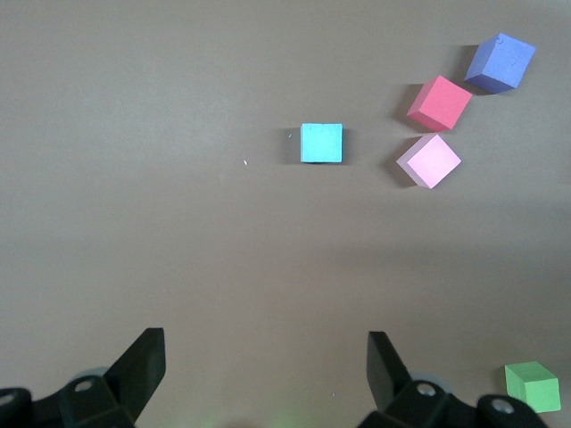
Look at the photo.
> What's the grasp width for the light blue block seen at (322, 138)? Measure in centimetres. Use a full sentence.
The estimated width of the light blue block seen at (322, 138) is 6.4 cm.
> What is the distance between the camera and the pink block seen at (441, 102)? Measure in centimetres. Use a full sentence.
From the viewpoint of this photo, the pink block seen at (441, 102) is 52.4 cm away.
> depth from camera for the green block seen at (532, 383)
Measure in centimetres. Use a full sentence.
The green block seen at (532, 383) has a depth from the camera of 60.0 cm.
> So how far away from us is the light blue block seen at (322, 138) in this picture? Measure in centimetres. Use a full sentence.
From the viewpoint of this photo, the light blue block seen at (322, 138) is 53.6 cm away.
